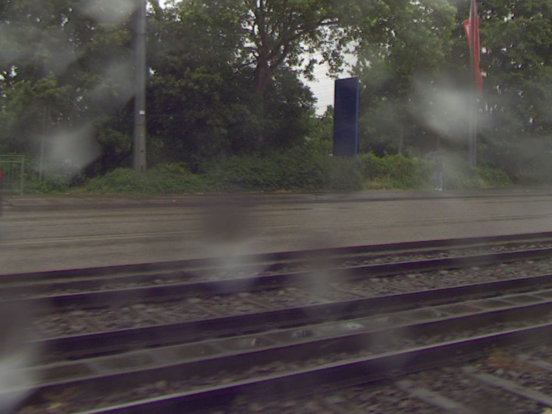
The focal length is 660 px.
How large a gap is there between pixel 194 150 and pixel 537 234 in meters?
15.9

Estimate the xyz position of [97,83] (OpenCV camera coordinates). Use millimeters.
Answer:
(-6112, -4052, 21892)

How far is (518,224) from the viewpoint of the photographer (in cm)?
1520

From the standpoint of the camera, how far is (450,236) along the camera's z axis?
505 inches

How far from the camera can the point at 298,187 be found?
26.8 meters

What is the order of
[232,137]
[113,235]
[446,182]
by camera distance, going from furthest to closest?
1. [446,182]
2. [232,137]
3. [113,235]

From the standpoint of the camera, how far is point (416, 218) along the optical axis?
17100 mm

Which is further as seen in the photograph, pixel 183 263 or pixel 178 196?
pixel 178 196

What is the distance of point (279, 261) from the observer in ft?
30.5

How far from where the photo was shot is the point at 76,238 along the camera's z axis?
1120 cm

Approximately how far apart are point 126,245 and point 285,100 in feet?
62.7

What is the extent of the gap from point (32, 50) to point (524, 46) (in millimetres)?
30679

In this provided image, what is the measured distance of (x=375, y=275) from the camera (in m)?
9.21

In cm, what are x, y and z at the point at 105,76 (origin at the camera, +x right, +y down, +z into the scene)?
(-576, -421, 2170)

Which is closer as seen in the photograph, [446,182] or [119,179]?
[119,179]

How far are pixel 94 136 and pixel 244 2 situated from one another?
8384 millimetres

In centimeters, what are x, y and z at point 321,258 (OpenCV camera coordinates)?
(62, 69, 961)

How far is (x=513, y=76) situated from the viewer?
4074 centimetres

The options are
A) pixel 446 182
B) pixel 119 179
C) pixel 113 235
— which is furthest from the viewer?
pixel 446 182

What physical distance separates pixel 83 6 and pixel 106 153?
22.2 ft

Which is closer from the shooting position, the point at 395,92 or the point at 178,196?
the point at 178,196

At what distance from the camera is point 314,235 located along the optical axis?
12351mm

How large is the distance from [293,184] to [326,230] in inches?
529
